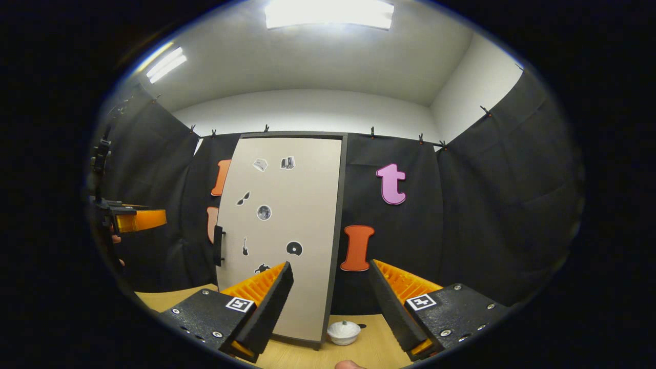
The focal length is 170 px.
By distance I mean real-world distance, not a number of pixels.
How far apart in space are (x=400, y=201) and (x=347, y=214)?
0.36m

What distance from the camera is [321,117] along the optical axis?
1631 mm

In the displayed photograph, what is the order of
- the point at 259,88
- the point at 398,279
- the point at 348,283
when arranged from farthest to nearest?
the point at 259,88, the point at 348,283, the point at 398,279

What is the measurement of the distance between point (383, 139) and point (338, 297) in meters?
1.24

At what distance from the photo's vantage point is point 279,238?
441mm

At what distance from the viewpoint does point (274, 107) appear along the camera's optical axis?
5.438ft

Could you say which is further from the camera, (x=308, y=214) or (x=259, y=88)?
(x=259, y=88)

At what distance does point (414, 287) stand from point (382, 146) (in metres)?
1.15

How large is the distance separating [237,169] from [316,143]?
297mm

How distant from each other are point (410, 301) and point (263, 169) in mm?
534

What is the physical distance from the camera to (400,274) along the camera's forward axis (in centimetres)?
10.3

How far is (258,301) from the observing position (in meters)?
0.07

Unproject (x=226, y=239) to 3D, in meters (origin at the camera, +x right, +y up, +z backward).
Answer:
(-0.334, -0.189, -0.434)

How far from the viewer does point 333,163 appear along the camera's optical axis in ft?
1.70

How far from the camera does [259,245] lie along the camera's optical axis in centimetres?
43.1

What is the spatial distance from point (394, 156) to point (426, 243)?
0.72 m

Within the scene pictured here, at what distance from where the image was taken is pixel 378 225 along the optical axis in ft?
2.96

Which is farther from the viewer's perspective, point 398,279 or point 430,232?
point 430,232

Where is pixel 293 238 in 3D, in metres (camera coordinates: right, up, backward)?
(-0.104, -0.163, -0.443)

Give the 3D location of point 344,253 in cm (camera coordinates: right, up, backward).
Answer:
(8.1, -39.9, -81.4)

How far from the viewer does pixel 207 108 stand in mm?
1614

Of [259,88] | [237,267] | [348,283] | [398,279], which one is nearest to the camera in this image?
[398,279]
